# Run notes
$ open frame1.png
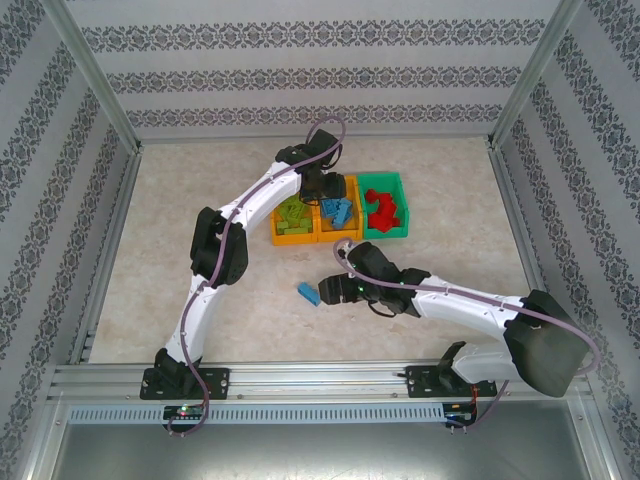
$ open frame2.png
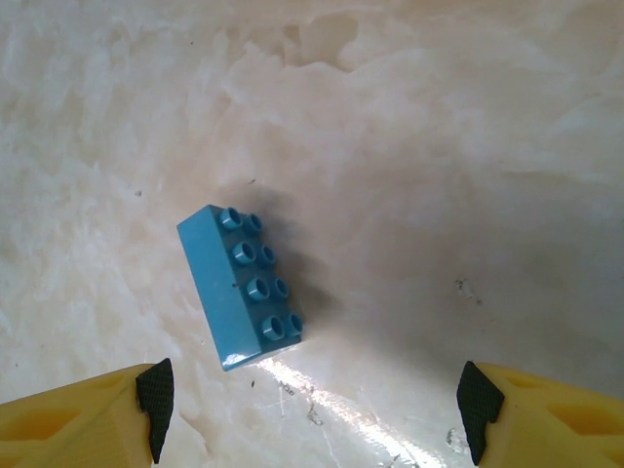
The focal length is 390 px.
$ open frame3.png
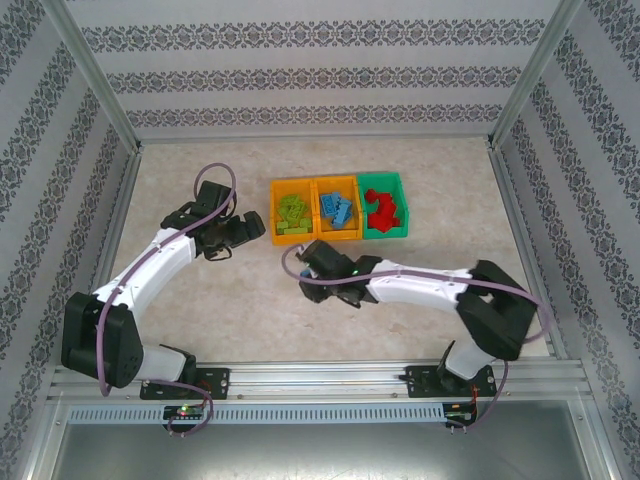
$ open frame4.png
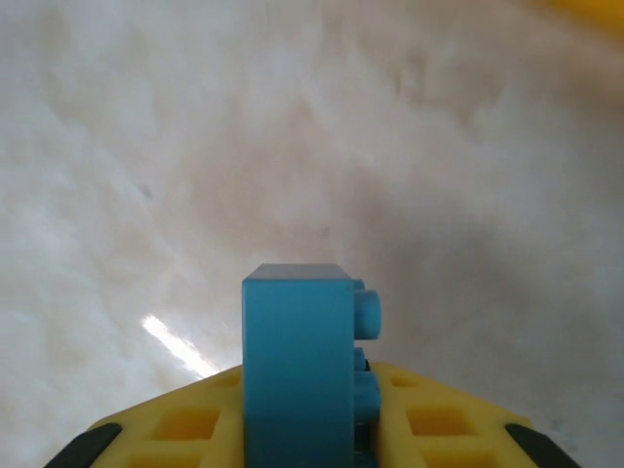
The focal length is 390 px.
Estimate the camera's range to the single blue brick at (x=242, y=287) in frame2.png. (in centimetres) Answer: Approx. 14.7 cm
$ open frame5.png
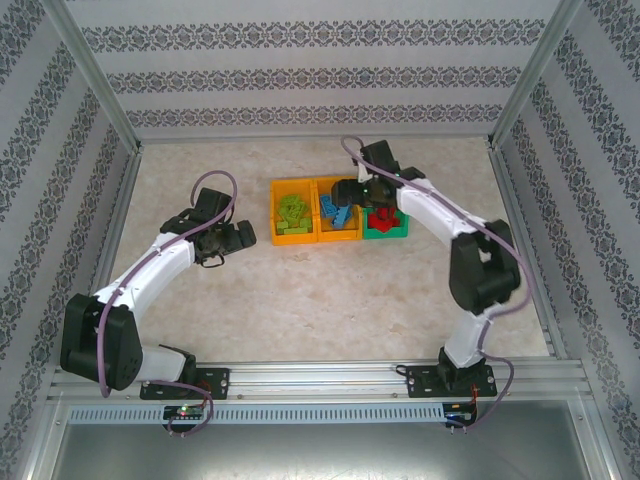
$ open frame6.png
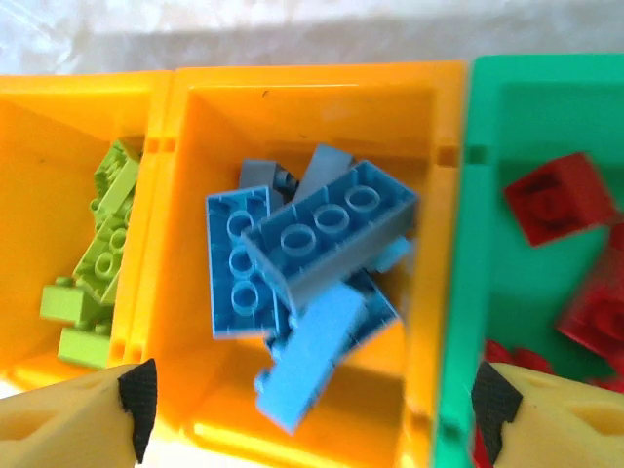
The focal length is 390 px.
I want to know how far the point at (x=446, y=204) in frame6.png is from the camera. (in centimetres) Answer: Approx. 12.7 cm
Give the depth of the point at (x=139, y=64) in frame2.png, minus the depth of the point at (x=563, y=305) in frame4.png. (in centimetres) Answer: 9.7 cm
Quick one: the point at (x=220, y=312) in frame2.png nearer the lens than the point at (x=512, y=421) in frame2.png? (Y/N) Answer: N
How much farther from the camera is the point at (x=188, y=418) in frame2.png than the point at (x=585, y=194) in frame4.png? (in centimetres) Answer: 5.1 cm
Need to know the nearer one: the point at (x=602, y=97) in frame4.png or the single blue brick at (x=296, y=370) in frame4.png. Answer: The single blue brick at (x=296, y=370) in frame4.png
